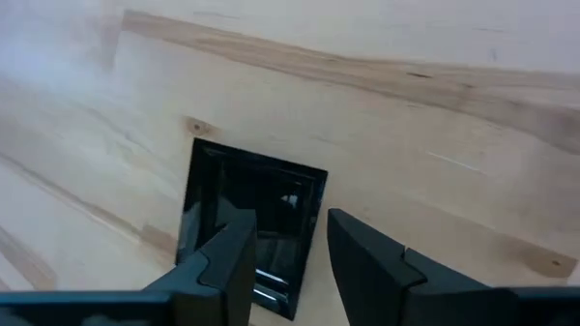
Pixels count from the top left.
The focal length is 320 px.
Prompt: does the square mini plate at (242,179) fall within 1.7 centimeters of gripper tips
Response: No.

